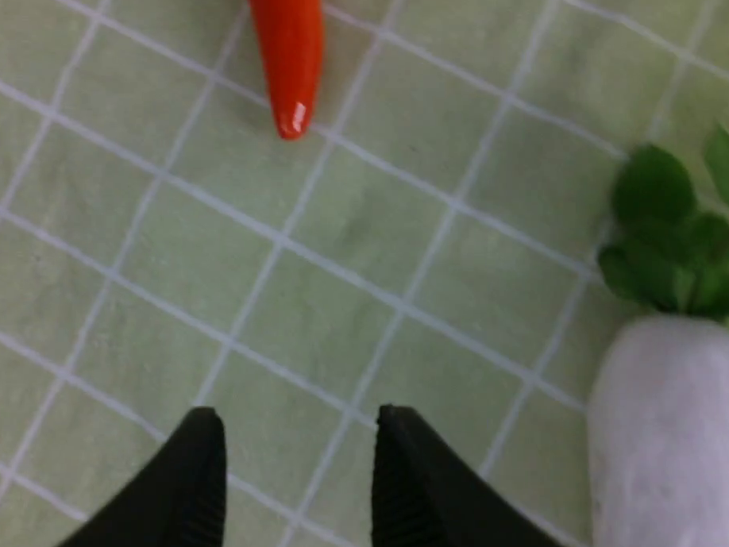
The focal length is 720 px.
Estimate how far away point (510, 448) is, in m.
0.242
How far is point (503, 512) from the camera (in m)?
0.083
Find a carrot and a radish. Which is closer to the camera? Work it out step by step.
Carrot: pixel (295, 64), depth ≈ 23.5 cm
Radish: pixel (687, 408), depth ≈ 19.5 cm
Depths: 19.5 < 23.5
Answer: radish
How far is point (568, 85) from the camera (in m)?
0.247
